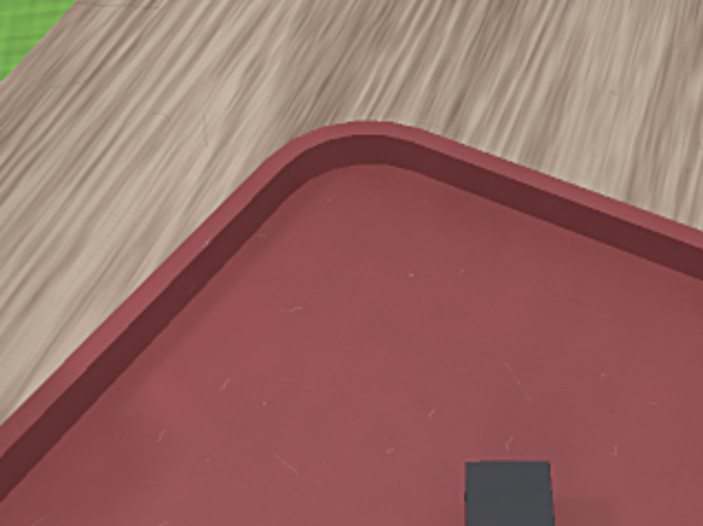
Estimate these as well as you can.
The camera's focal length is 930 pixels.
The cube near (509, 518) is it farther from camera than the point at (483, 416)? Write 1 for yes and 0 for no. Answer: 0
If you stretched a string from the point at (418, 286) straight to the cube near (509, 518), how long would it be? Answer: 3.2 inches
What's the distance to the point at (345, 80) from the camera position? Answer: 12.4 inches
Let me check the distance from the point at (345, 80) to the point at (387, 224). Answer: 2.8 inches
